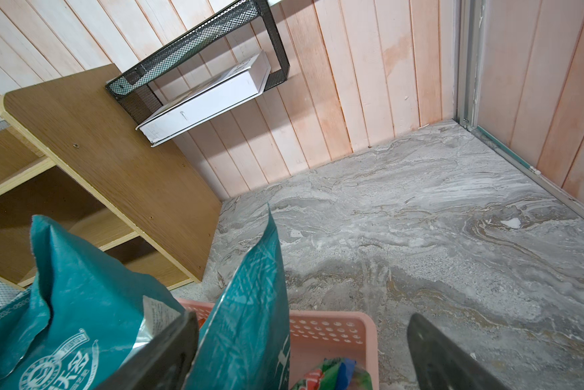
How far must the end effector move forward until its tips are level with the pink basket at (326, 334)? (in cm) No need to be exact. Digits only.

12

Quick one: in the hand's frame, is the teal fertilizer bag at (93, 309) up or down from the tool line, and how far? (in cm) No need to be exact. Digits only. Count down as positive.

8

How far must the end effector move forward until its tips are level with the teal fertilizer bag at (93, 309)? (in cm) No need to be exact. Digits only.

7

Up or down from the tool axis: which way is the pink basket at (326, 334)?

down

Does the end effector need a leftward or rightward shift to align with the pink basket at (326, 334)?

right

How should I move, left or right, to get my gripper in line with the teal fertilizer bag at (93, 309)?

left

